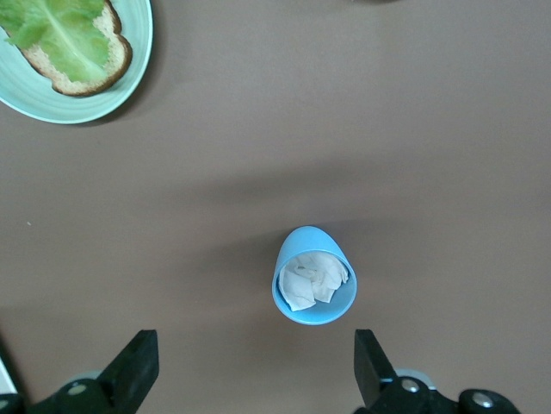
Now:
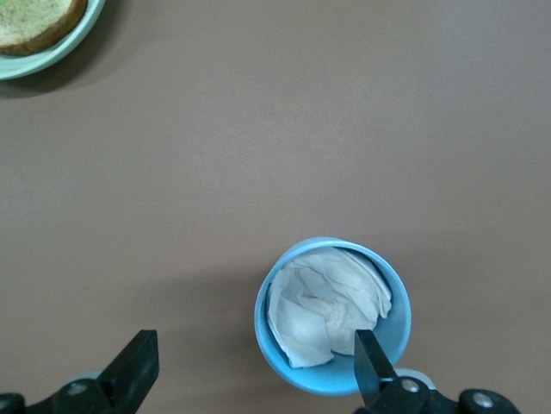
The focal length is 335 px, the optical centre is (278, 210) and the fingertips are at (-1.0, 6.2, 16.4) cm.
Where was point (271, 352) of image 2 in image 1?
[279, 302]
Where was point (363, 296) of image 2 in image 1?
[333, 269]
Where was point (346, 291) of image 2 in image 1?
[324, 267]
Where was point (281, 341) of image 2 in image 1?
[286, 297]
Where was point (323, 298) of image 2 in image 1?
[310, 269]
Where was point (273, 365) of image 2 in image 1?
[280, 309]
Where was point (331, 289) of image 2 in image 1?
[315, 265]
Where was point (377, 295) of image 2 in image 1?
[341, 271]
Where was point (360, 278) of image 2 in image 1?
[332, 261]
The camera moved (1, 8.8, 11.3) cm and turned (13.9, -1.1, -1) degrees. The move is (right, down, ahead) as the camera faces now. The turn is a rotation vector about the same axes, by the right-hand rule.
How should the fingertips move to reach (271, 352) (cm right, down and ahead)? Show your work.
Same point in image 1: (279, 302)
Lens distortion: small
With the camera's turn undone = (279, 302) rotated by (-13.9, 1.1, 1) degrees = (283, 398)
Parallax in y = 398 − 352 = 46 px
Pixels from centre = 398 − 210 = 188 px
Depth = (focal length × move down − pixels from centre × move ahead) ÷ parallax = (335 × 8.8 − 188 × 11.3) ÷ 46 = (2948 − 2124.4) ÷ 46 = 823.6 ÷ 46 = 17.9 cm
Right of the camera = (x − centre x) × depth ÷ focal length = (271 − 278) × 17.9 ÷ 335 = -0.4 cm
Down from the camera = (y − centre y) × depth ÷ focal length = (352 − 210) × 17.9 ÷ 335 = 7.6 cm
Offset = (right, down, depth) − fingertips = (-0.4, 7.6, 17.9) − (-1.0, 6.2, 16.4) = (0.6, 1.4, 1.5) cm
Would closing now pinch that exact spot? maybe
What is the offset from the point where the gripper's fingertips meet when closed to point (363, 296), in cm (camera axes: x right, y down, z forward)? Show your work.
Same point in image 1: (333, 269)
Lens distortion: small
With the camera's turn undone = (333, 269) rotated by (-13.9, 1.1, 1) degrees = (342, 360)
Parallax in y = 360 − 296 = 64 px
Pixels from centre = 360 − 210 = 150 px
Depth = (focal length × move down − pixels from centre × move ahead) ÷ parallax = (335 × 8.8 − 150 × 11.3) ÷ 64 = (2948 − 1695) ÷ 64 = 1253 ÷ 64 = 19.6 cm
Right of the camera = (x − centre x) × depth ÷ focal length = (363 − 278) × 19.6 ÷ 335 = 5.0 cm
Down from the camera = (y − centre y) × depth ÷ focal length = (296 − 210) × 19.6 ÷ 335 = 5.0 cm
Offset = (right, down, depth) − fingertips = (5.0, 5.0, 19.6) − (-1.0, 6.2, 16.4) = (6.0, -1.2, 3.2) cm
Would closing now pinch that exact spot? no
